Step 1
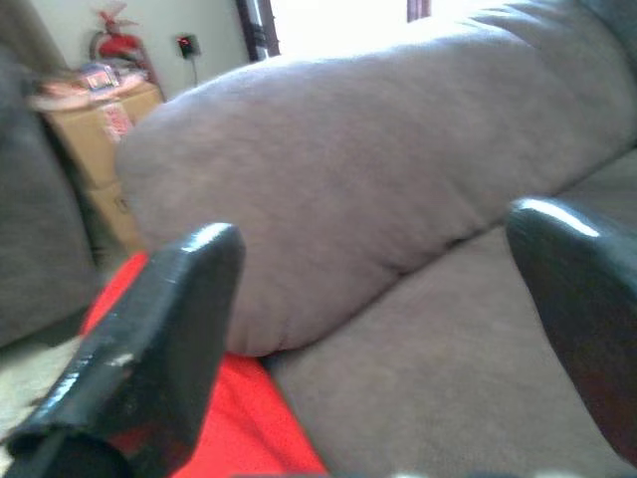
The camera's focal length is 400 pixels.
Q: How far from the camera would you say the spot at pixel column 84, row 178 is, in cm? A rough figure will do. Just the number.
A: 93
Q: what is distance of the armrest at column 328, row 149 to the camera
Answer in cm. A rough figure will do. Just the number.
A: 32
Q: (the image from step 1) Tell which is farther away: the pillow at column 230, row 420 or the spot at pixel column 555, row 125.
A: spot at pixel column 555, row 125
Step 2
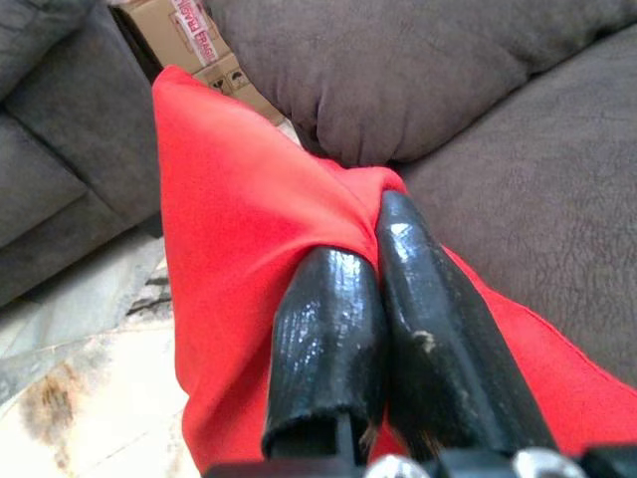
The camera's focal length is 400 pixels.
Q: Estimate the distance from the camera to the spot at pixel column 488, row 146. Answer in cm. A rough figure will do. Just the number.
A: 27
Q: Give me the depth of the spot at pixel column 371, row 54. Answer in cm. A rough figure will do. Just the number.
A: 25
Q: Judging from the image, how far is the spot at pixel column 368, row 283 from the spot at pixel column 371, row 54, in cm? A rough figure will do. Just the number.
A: 23
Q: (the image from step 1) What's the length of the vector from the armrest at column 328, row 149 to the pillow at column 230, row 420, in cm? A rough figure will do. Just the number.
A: 20
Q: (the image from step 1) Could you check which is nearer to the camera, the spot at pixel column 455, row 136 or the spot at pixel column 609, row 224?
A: spot at pixel column 609, row 224
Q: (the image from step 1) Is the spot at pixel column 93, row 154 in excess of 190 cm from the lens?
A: no
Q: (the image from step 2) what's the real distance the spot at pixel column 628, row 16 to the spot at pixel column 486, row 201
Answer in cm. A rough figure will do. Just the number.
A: 19
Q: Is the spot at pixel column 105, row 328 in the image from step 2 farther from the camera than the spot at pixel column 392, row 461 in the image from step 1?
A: yes
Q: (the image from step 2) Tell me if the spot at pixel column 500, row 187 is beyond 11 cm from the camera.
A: yes
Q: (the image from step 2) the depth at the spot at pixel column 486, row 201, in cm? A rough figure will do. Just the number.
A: 25
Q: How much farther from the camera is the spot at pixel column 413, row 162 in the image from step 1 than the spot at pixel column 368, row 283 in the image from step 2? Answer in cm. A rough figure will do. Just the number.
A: 27
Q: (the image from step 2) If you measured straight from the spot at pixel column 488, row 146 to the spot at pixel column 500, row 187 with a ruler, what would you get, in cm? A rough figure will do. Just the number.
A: 4
